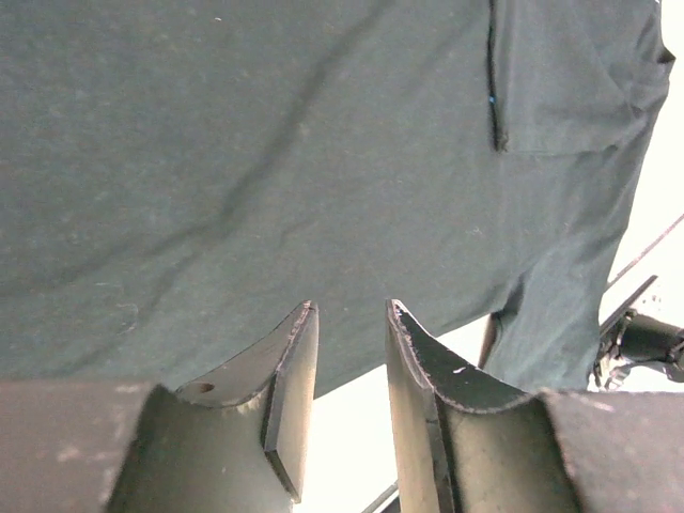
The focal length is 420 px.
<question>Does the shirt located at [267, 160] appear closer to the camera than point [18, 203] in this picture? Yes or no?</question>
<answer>No.</answer>
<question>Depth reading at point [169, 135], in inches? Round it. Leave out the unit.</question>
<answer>8</answer>
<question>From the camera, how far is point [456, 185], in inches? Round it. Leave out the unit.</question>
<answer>13</answer>
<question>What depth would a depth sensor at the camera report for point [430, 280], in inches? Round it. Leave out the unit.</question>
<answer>13</answer>
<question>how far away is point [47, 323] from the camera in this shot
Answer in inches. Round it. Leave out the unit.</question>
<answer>8</answer>
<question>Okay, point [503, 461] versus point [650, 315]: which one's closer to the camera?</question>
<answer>point [503, 461]</answer>
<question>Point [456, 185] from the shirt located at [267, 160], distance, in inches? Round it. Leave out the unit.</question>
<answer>6</answer>
